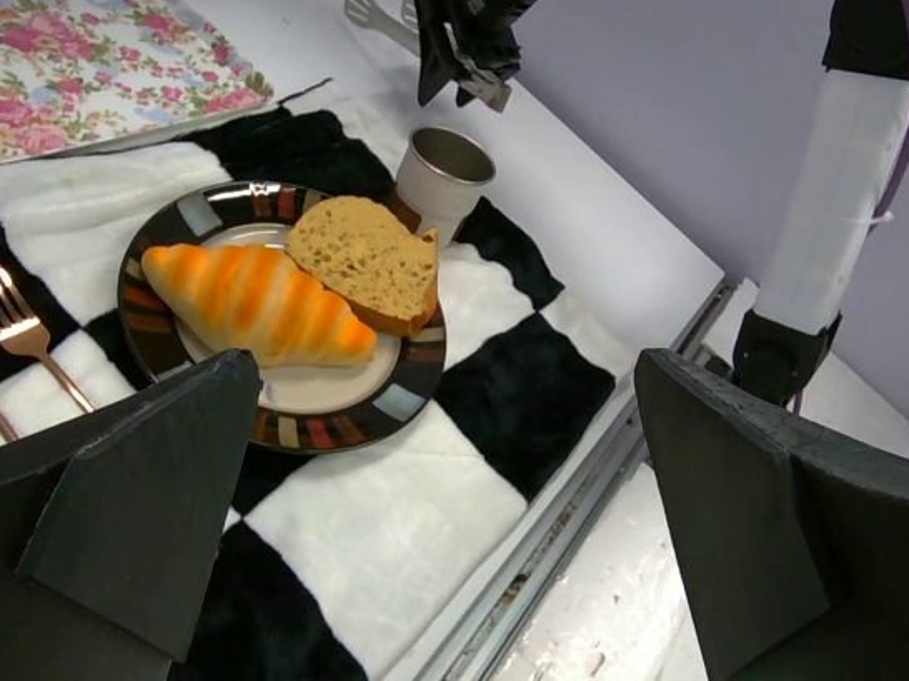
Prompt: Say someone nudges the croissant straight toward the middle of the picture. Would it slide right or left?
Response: Right

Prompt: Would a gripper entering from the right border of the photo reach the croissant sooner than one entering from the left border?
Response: No

